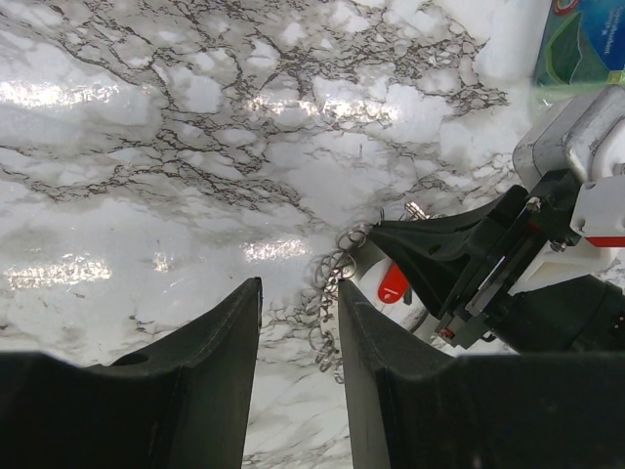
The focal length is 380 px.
Prompt: hey which is further back, the spot at pixel (111, 140) or the spot at pixel (311, 343)
Response: The spot at pixel (311, 343)

Prompt: How far off is the spot at pixel (448, 80) from whoever took this picture in cm? A rough figure will do. Say it as you would aloud.
Response: Thirty centimetres

Prompt: Compared with the spot at pixel (499, 143), is the spot at pixel (256, 211) closer to the camera? True or false?
Response: True

Prompt: Which has more distance from the camera: the spot at pixel (185, 238) or the spot at pixel (481, 71)?
Response: The spot at pixel (481, 71)

